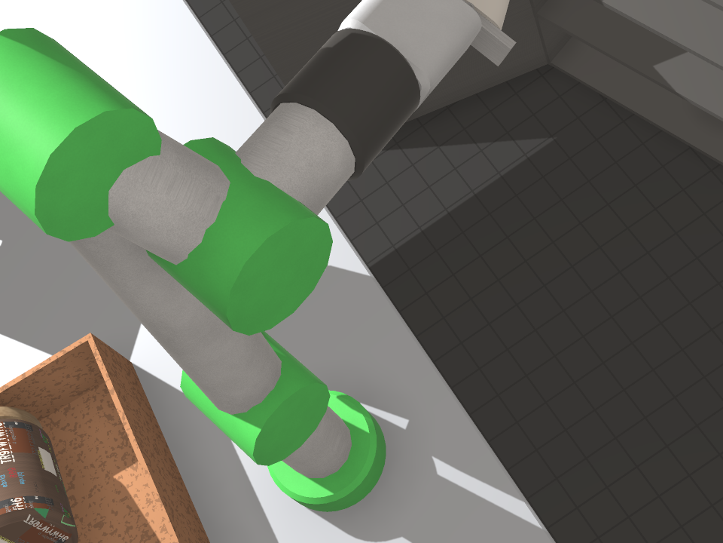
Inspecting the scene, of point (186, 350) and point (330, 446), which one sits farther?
point (330, 446)

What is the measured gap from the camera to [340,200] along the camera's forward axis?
2043 millimetres

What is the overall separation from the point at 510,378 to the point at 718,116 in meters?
0.47

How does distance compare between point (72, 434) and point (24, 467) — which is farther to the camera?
point (72, 434)

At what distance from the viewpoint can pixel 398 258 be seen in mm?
1976

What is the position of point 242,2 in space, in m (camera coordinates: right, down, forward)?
(-0.158, -0.355, 1.700)

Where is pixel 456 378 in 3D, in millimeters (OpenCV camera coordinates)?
(138, 156, 1876)

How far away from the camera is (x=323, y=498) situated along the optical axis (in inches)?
37.55

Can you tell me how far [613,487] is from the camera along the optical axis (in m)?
1.75

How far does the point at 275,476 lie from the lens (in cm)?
97.1

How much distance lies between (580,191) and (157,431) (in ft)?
3.45

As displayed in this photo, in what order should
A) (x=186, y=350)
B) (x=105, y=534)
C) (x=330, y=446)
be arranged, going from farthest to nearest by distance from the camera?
1. (x=105, y=534)
2. (x=330, y=446)
3. (x=186, y=350)

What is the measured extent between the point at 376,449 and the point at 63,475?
10.86 inches

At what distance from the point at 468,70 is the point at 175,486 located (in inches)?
44.77

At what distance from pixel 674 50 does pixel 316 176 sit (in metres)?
1.30

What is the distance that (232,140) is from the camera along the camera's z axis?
114.1 centimetres

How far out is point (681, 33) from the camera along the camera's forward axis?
1.66m

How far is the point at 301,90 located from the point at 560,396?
125.2cm

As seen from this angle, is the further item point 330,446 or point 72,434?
point 72,434

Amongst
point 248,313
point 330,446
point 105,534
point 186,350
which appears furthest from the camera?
point 105,534

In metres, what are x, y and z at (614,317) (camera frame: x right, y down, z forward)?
(0.362, 0.066, 1.844)

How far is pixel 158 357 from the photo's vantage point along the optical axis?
42.45 inches

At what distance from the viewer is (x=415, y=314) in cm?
193.3
